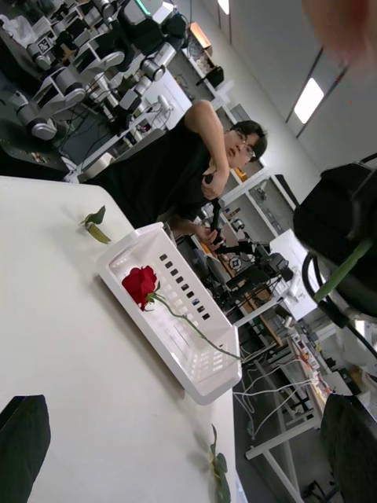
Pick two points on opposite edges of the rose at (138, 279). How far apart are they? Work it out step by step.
Physical size ≈ 6.1 cm
Edges: (130, 270), (150, 293)
Apparent size = sqrt((150 - 130)^2 + (293 - 270)^2) = 30 px
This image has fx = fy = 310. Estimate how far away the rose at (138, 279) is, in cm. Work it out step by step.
Distance from the camera = focal length * physical size / apparent size = 310 * 6.1 / 30 = 63.0 cm
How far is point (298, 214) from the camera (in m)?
0.23
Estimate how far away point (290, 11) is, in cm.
354.0
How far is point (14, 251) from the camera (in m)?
0.45
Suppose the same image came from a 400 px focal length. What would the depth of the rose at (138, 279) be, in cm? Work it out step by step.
Distance from the camera = focal length * physical size / apparent size = 400 * 6.1 / 30 = 81.3 cm
